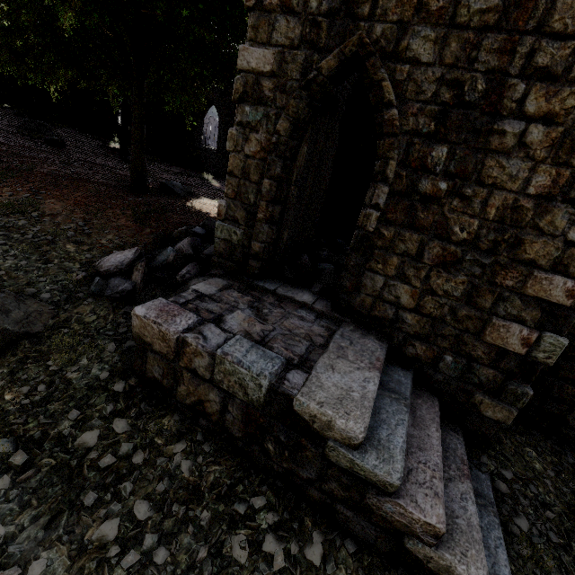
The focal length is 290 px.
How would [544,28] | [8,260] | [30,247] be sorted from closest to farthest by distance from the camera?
1. [544,28]
2. [8,260]
3. [30,247]

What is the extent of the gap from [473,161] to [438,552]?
469 cm

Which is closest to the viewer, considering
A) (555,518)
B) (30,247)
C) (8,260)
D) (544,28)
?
(544,28)

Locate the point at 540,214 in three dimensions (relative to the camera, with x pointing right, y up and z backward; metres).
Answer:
(3.31, 0.96, -3.77)

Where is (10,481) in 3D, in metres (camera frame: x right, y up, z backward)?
(-3.11, -2.17, -3.22)

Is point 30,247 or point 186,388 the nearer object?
point 186,388

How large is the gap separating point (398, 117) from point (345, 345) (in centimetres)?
340

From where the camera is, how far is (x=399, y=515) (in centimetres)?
312

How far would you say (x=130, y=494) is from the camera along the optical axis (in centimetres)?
337

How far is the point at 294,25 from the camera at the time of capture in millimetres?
4344

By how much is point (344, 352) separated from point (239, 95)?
4.63 metres

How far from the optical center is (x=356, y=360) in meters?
4.17

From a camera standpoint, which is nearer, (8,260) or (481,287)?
(481,287)

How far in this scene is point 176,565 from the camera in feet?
9.80

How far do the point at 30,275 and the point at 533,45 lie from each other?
348 inches

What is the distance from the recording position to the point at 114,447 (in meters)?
3.72

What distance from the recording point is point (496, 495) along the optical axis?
14.0ft

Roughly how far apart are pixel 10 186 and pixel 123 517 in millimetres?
9725

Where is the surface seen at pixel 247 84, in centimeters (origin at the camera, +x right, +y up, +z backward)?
(-68, 344, -488)

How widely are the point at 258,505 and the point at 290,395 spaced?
1.47m

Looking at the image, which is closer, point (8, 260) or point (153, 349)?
point (153, 349)

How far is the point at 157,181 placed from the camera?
13.2m

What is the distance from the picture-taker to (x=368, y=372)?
3986 millimetres
